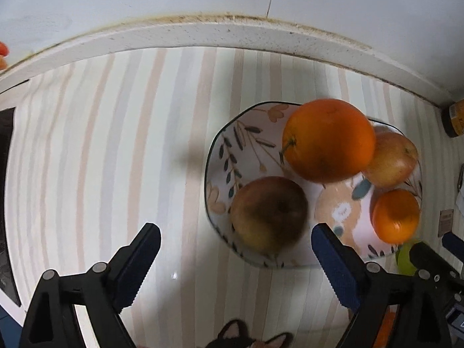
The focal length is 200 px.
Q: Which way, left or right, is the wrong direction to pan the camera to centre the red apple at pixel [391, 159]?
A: left
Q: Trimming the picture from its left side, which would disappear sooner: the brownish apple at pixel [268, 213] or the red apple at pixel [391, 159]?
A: the brownish apple
